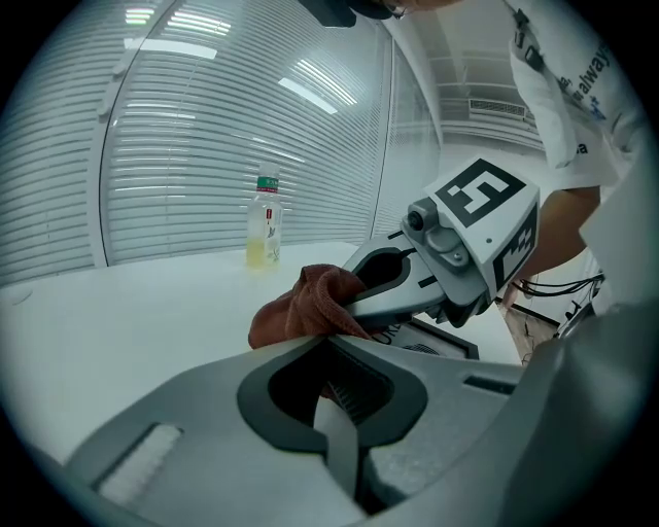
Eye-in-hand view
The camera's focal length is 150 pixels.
Report the depth value at the spot at pixel (258,209).
1. 10.5 inches
2. 17.8 inches
Answer: 1
Report the depth value at the spot at pixel (226,182).
1. 6.2 inches
2. 8.9 inches
3. 4.4 inches
4. 12.6 inches
Answer: 4
Report the depth value at the spot at pixel (197,202).
1. 3.2 inches
2. 21.3 inches
3. 11.3 inches
4. 6.0 inches
Answer: 3
Report the depth value at the spot at pixel (414,140).
1. 18.8 inches
2. 40.8 inches
Answer: 2
Report the depth value at the spot at pixel (206,168).
1. 23.4 inches
2. 108.6 inches
3. 50.4 inches
4. 10.8 inches
Answer: 4
Report the depth value at the spot at pixel (427,293).
1. 2.8 inches
2. 4.3 inches
3. 6.6 inches
Answer: 2
Distance of the spot at pixel (254,174) from the lens?
1. 8.4 inches
2. 24.7 inches
3. 14.4 inches
4. 4.9 inches
Answer: 3
Can you measure the spot at pixel (226,182) to the spot at pixel (258,209)?
1. 19.1 inches
2. 3.9 inches
3. 6.6 inches
4. 11.2 inches
Answer: 3
